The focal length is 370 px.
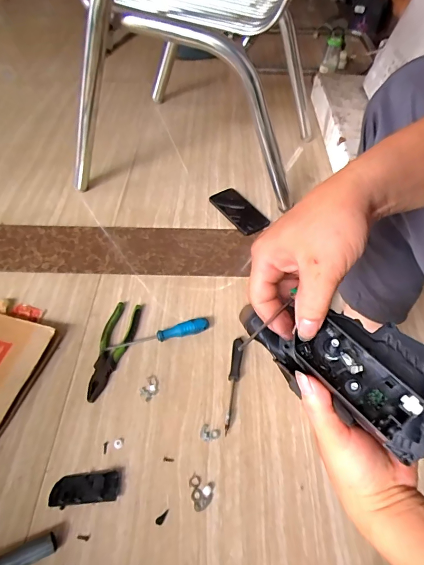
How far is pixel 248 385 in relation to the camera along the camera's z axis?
0.637m

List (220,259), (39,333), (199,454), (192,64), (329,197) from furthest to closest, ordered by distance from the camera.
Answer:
(192,64), (220,259), (39,333), (199,454), (329,197)

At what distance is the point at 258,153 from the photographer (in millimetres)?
1143

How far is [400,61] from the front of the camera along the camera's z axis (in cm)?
110.9

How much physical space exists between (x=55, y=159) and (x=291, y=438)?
0.969 meters

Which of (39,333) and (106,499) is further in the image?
(39,333)

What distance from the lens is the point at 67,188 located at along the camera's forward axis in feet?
3.222

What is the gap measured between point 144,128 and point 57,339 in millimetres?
744

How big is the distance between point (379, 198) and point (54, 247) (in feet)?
2.490

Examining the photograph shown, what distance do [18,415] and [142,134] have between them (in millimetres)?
852

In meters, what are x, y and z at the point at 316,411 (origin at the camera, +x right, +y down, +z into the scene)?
(0.079, 0.098, 0.280)

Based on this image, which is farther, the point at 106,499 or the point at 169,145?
the point at 169,145

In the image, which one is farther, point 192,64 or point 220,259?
point 192,64

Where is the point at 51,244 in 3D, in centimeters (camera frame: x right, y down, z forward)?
(-37.0, -8.8, 85.6)

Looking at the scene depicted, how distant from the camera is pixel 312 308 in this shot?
261 mm

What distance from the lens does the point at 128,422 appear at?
0.608 meters

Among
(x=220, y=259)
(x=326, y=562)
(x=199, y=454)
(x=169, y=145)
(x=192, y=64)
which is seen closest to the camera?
(x=326, y=562)

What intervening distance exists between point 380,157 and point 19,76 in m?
1.535

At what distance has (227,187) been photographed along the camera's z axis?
1.009 m

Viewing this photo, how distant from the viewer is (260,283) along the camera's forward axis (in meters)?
0.285

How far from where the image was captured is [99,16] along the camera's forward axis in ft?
2.192

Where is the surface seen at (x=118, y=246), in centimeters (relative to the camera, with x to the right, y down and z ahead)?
(-21.9, -8.3, 86.5)

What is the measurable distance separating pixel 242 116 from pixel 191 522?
1.223 m
